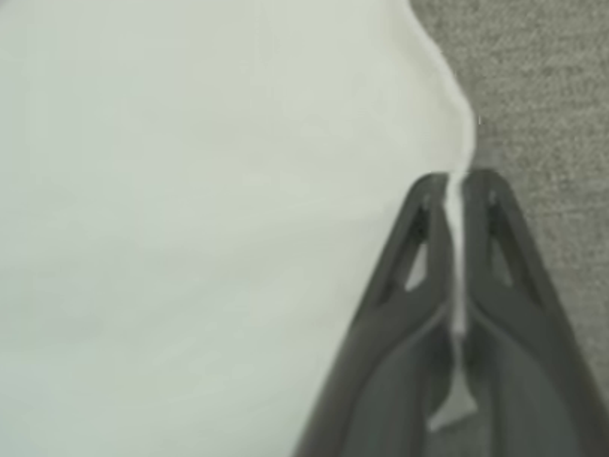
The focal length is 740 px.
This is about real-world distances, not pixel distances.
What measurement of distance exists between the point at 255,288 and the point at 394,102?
0.03 metres

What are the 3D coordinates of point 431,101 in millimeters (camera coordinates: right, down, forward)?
(19, -19, 107)

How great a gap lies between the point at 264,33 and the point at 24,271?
50mm

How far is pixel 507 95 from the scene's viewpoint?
10.6 cm

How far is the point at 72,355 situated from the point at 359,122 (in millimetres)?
51

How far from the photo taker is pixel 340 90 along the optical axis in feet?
0.36

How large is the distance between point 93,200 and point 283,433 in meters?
0.04

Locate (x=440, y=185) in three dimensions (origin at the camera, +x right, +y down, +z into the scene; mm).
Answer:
(18, -6, 98)

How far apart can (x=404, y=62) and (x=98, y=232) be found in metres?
0.05

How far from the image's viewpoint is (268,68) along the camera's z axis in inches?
4.56

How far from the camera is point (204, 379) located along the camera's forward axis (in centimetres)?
10.6

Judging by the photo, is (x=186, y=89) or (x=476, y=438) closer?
(x=476, y=438)

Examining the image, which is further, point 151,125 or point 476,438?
point 151,125

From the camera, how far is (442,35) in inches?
4.41

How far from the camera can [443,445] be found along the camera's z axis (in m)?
0.10

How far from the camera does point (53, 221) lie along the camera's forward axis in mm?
117

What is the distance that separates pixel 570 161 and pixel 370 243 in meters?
0.03

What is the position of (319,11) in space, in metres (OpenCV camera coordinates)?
(0.002, -0.034, 0.116)

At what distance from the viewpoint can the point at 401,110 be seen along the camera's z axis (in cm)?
10.8

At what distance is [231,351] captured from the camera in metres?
0.10
